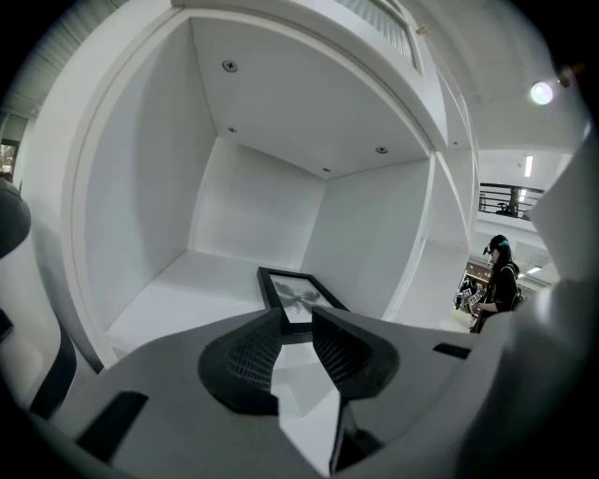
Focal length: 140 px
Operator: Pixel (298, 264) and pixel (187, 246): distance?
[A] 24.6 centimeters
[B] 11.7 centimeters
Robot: A
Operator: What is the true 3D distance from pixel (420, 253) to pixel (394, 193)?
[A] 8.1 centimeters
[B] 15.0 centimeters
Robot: A
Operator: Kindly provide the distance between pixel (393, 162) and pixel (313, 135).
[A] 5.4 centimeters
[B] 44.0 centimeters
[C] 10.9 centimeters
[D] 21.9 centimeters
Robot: C
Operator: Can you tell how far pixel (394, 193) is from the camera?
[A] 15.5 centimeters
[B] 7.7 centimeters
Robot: A
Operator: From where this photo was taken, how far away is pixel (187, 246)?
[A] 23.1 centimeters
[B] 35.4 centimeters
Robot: A
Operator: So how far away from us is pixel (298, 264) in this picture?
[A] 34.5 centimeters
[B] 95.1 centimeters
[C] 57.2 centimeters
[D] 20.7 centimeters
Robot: A
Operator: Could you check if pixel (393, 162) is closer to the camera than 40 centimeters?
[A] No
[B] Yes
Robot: B
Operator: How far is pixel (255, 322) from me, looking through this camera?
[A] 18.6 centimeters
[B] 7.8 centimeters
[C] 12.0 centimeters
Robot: B
